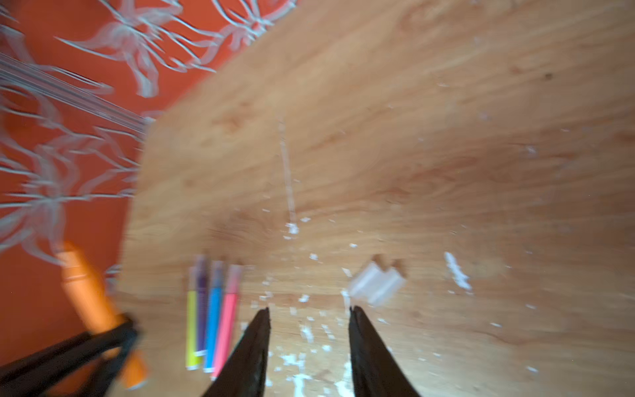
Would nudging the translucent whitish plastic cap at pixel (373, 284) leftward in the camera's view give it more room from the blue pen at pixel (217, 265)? No.
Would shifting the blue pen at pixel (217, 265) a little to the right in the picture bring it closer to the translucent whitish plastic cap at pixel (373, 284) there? Yes.
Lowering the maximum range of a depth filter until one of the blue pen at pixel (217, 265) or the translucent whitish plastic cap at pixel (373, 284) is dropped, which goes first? The blue pen.
